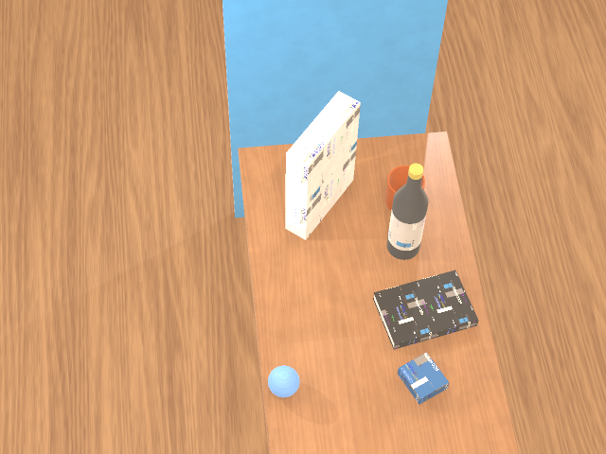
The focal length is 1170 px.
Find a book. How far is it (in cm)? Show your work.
Location: (425, 309)
Edges: (382, 321), (467, 297)
Size in the image = √((467 − 382)² + (321 − 297)²) = 88 px
True size ≈ 19.8 cm
Depth = focal length × true size ÷ size in the image = 1170 × 19.8 ÷ 88 = 263.2 cm
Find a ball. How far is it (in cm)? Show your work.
Location: (283, 381)
Edges: (268, 381), (298, 381)
Size in the image = 298 − 268 = 30 px
True size ≈ 6.3 cm
Depth = focal length × true size ÷ size in the image = 1170 × 6.3 ÷ 30 = 245.7 cm
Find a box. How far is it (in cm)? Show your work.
Location: (321, 165)
Edges: (285, 210), (358, 117)
Size in the image = √((358 − 285)² + (210 − 117)²) = 118 px
True size ≈ 26.5 cm
Depth = focal length × true size ÷ size in the image = 1170 × 26.5 ÷ 118 = 262.8 cm
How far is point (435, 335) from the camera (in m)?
2.55
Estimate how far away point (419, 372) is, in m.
2.48
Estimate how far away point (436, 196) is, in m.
2.76
